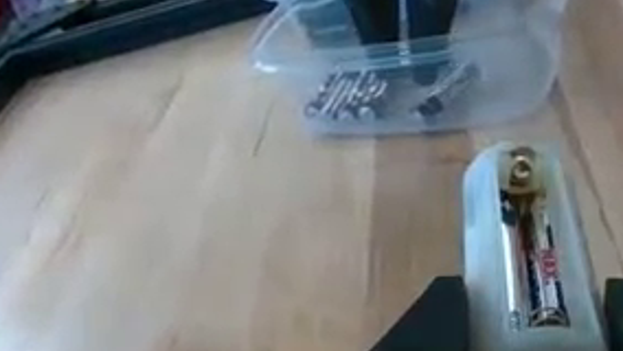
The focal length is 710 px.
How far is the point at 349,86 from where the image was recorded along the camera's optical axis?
32.9cm

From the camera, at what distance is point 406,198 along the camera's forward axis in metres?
0.290

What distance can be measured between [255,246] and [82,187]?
0.132m

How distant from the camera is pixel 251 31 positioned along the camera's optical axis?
0.488 m

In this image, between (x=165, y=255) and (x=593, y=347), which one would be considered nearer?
(x=593, y=347)

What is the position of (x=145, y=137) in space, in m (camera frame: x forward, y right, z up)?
(0.417, -0.088, 0.021)

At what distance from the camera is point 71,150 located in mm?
436

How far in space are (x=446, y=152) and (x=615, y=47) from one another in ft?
0.333

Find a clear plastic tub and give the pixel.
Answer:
(409, 51)

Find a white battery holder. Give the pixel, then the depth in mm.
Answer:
(523, 290), 94 mm

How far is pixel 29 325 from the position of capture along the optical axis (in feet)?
1.033

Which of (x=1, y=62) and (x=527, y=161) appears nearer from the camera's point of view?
(x=527, y=161)

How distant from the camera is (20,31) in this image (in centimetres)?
58.7

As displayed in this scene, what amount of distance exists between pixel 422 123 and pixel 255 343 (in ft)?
0.407

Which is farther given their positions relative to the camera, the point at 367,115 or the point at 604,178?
the point at 367,115

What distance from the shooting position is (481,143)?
30.0 cm

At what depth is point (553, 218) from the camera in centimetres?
10.5

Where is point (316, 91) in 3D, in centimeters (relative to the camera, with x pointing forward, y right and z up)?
(33.8, 0.4, 3.9)

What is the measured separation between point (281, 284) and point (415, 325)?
0.637ft
